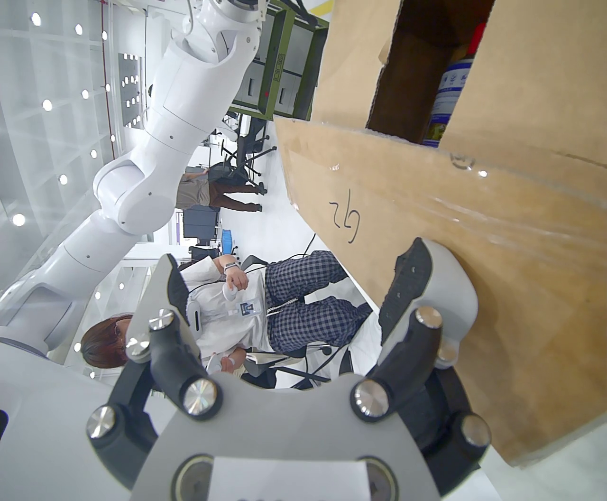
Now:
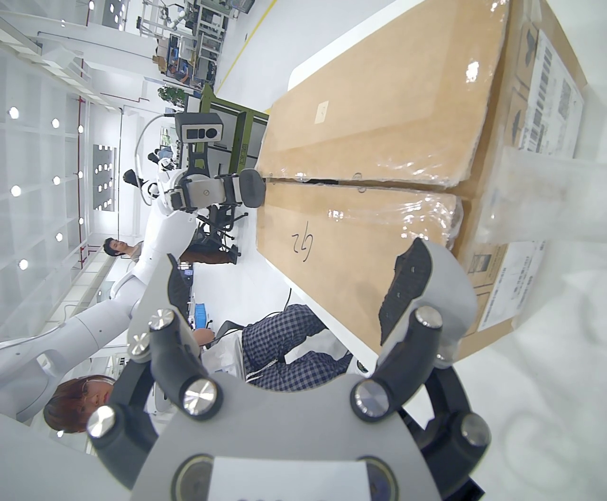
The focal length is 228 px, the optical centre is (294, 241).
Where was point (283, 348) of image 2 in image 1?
[305, 291]
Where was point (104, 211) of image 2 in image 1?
[133, 129]
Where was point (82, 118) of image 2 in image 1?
[105, 22]
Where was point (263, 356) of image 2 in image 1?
[284, 295]
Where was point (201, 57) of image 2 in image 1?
out of view
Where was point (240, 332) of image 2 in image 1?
[263, 269]
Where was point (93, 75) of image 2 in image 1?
out of view
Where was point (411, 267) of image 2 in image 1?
on the gripper
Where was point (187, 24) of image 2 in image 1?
out of view
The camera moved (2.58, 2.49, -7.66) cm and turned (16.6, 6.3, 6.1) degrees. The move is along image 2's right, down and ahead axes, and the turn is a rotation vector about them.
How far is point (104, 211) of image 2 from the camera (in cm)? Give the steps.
Same point in image 1: (133, 129)
Lens distortion: small
Without the rotation = (133, 129) rotated by (-16.6, -6.3, -6.1) degrees = (101, 215)
Shift in y = 215 - 211 = 4 px, too small to triangulate
Estimated depth ≈ 558.6 cm
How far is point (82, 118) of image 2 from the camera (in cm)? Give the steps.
Same point in image 1: (105, 22)
Lens distortion: too large to triangulate
Estimated depth ≈ 502.5 cm
